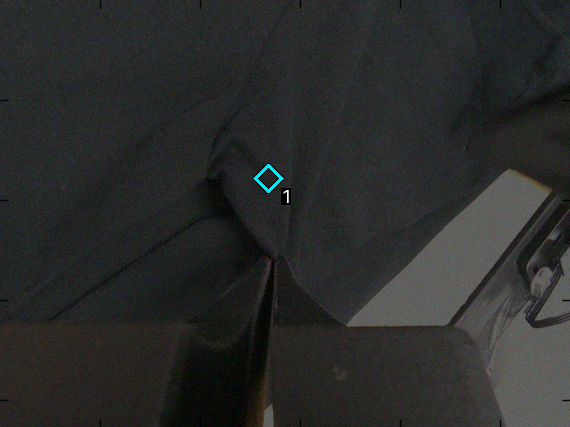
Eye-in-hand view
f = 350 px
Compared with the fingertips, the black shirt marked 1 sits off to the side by 0.001 metres left.
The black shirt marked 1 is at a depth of 0.138 metres.
